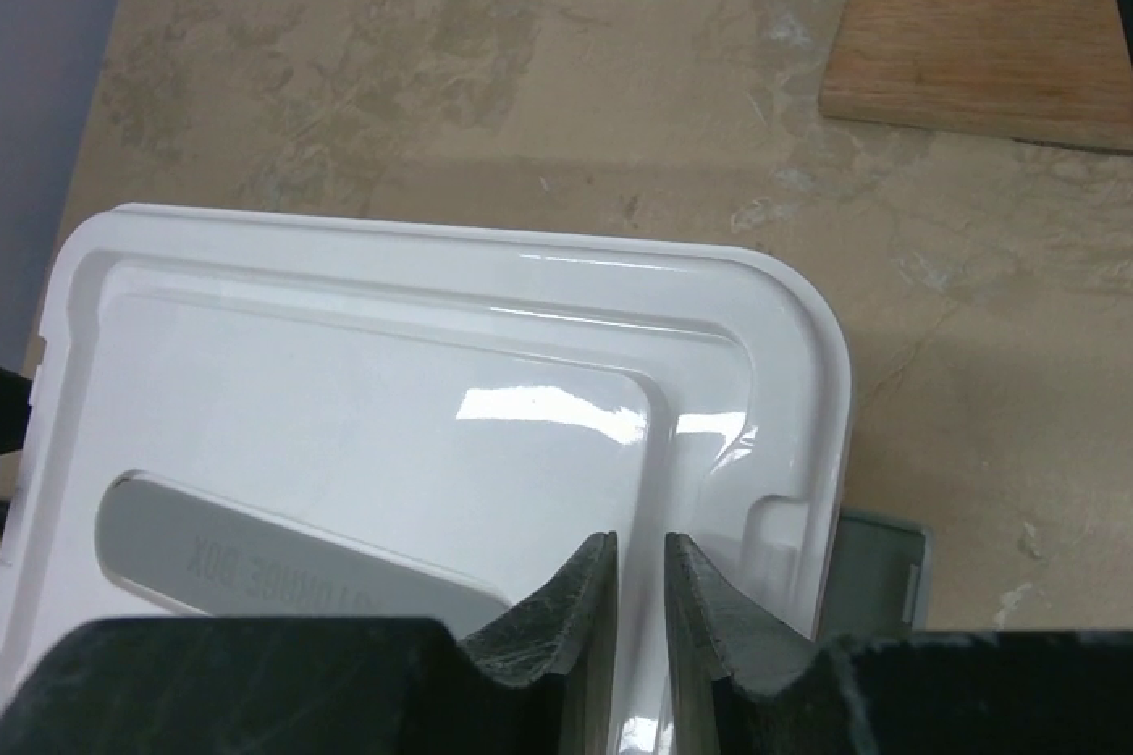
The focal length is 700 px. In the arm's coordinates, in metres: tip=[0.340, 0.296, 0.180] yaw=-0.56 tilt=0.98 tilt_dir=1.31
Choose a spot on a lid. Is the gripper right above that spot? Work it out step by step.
Lid: at (361, 406)
Spot straight below the gripper: (658, 545)
Error right in the picture: about -0.088 m
Error up in the picture: about 0.036 m
Picture right, in the arm's axes = (cos(yaw), sin(yaw)) = (cos(-0.56), sin(-0.56)) = (0.847, -0.531)
Picture up, in the arm's axes = (-sin(yaw), cos(yaw)) = (0.531, 0.847)
Move = error right * picture right + error up * picture up = -0.088 * (0.847, -0.531) + 0.036 * (0.531, 0.847) = (-0.055, 0.077) m
Goal = tip + move = (0.340, 0.296) + (-0.055, 0.077) = (0.285, 0.373) m
Distance to move = sqrt((-0.055)^2 + 0.077^2) = 0.095 m
Lined up (within 0.02 m)? 0.095 >= 0.02, so no
